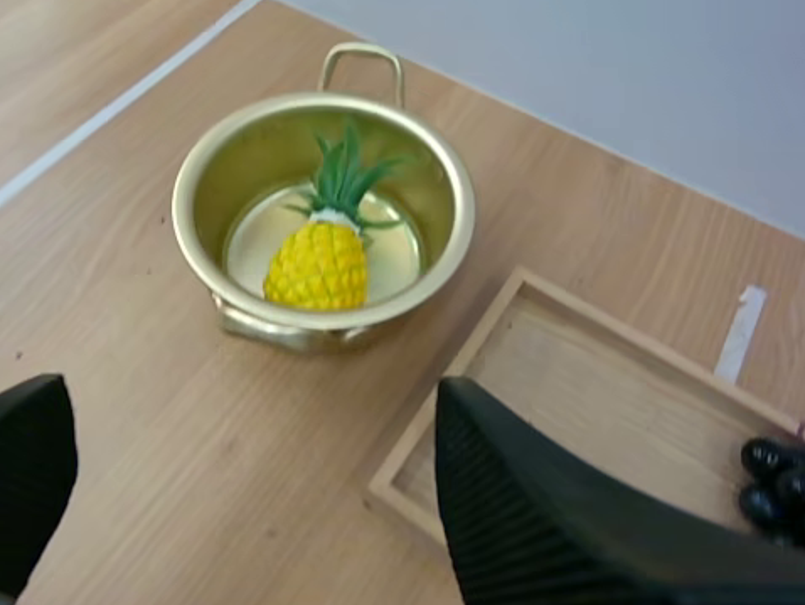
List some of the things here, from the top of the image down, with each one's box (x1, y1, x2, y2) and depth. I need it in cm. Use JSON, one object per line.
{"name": "gold metal pot", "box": [172, 42, 475, 351], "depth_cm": 41.0}
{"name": "yellow toy pineapple", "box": [264, 125, 397, 310], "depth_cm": 35.4}
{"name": "wooden tray", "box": [369, 268, 797, 544], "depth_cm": 35.0}

